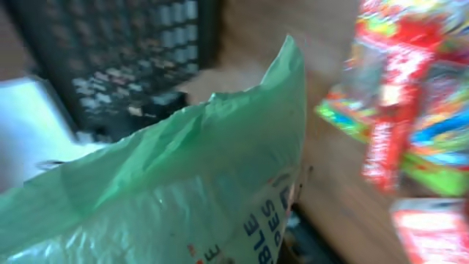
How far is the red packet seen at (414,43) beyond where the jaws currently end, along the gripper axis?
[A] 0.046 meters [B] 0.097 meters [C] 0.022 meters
[B] 0.097 meters
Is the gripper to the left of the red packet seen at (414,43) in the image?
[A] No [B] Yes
[B] Yes
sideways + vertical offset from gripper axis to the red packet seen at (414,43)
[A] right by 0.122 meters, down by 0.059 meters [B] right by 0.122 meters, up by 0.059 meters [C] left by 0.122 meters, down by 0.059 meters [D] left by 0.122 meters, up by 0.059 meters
[B] right by 0.122 meters, up by 0.059 meters
